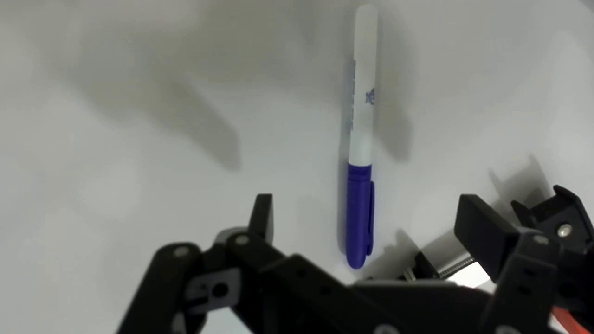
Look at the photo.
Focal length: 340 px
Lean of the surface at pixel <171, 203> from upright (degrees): 90
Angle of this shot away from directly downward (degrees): 19
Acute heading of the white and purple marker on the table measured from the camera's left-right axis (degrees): 88
